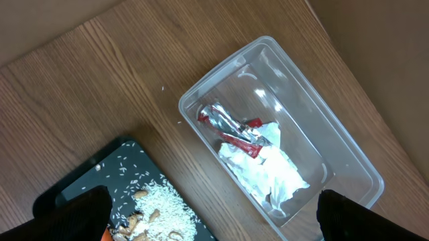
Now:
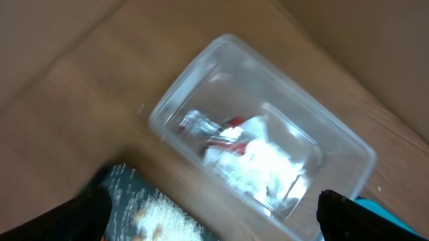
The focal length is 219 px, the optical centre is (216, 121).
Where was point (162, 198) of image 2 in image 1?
[165, 185]
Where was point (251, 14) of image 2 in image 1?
[290, 19]
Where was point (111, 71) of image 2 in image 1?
[139, 44]
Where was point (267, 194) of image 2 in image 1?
[268, 201]
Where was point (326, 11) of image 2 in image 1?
[365, 34]
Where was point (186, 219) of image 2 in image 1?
[184, 209]
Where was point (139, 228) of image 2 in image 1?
[136, 209]
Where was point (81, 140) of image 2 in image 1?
[94, 108]
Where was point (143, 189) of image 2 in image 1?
[147, 172]
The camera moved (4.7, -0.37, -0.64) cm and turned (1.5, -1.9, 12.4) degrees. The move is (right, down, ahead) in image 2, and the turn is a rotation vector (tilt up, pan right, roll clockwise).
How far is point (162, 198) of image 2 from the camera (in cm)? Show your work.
Match in image 1: (165, 185)
Lens distortion: small
Corrected for the turn = (165, 185) rotated by (-1.5, 1.9, -12.4) degrees = (188, 200)
Disparity in x = 188 − 162 = 26 px
Pixels from centre = 188 − 216 = -28 px
Depth = (focal length × move right − pixels from centre × move ahead) / disparity = (219 × 4.7 − (-28) × (-0.64)) / 26 = (1029.3 − 17.92) / 26 = 1011.38 / 26 = 38.9 cm
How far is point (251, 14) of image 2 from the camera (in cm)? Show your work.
Match in image 1: (290, 19)
Lens distortion: small
Corrected for the turn = (290, 19) rotated by (-1.5, 1.9, -12.4) degrees = (274, 11)
Disparity in x = 274 − 251 = 23 px
Pixels from centre = 274 − 216 = 58 px
Depth = (focal length × move right − pixels from centre × move ahead) / disparity = (219 × 4.7 − 58 × (-0.64)) / 23 = (1029.3 − (-37.12)) / 23 = 1066.42 / 23 = 46.4 cm
